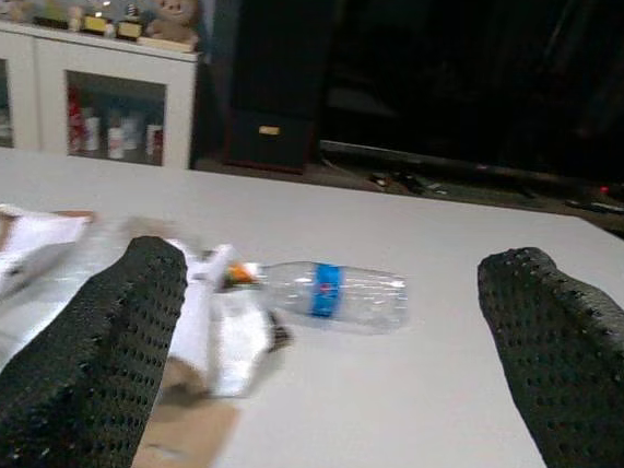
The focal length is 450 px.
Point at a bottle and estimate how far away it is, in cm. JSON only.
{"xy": [357, 295], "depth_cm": 39.4}
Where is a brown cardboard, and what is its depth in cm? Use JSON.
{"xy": [183, 442], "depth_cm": 25.2}
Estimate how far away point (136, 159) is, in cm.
119.4
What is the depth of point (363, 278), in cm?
39.9
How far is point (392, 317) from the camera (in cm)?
40.7
